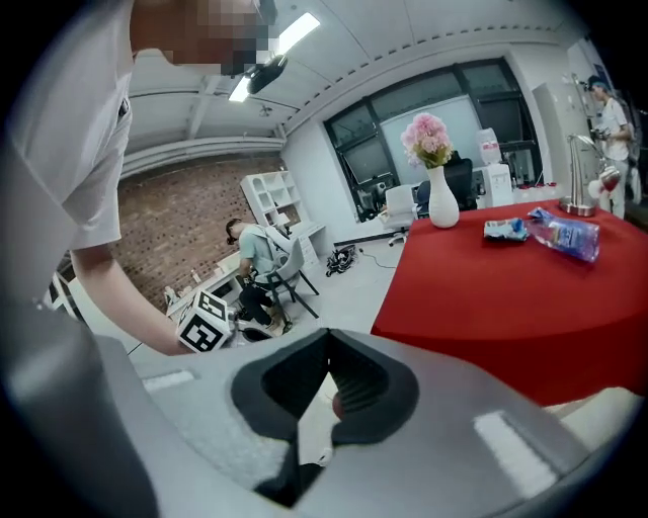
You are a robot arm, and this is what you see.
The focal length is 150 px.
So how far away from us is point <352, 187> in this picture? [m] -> 2.97
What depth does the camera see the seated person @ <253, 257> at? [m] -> 1.36
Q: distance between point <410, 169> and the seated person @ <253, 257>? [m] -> 2.78
